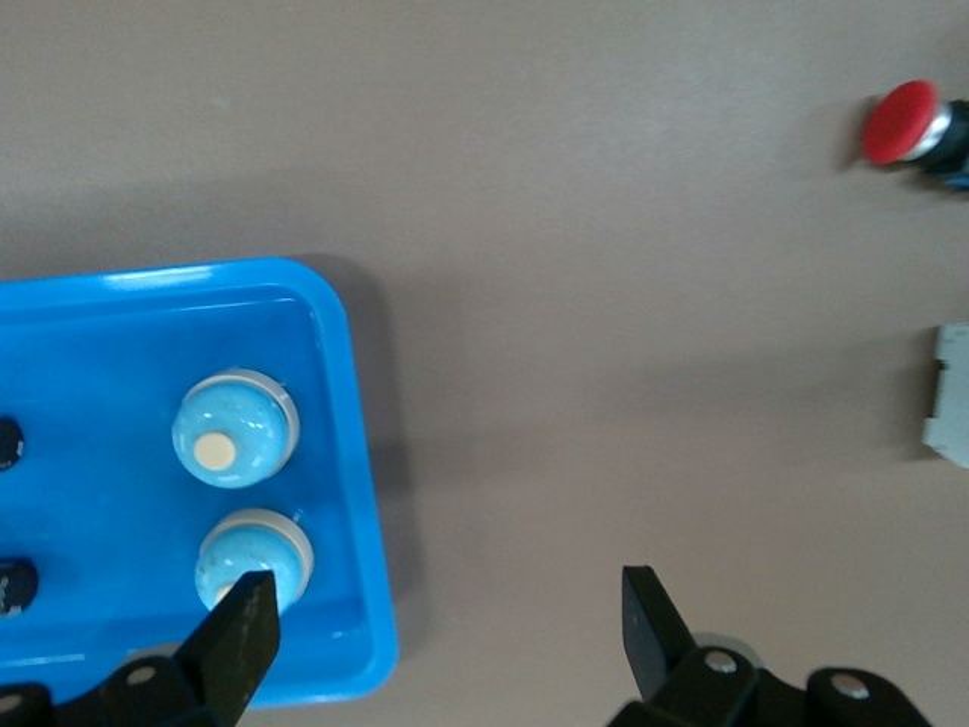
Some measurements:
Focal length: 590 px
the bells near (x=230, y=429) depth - 29.9 cm
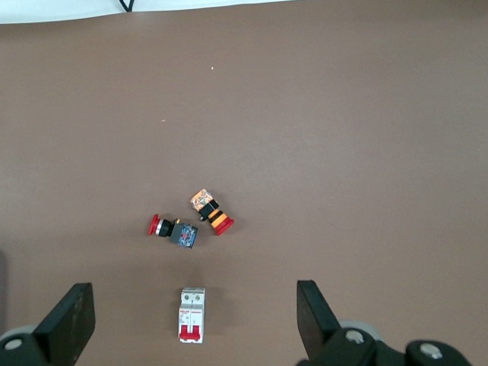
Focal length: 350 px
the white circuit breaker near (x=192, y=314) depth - 52.4 cm
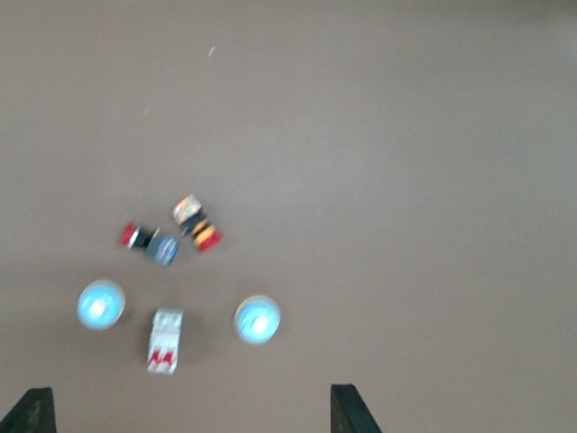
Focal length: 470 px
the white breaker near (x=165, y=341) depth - 62.8 cm
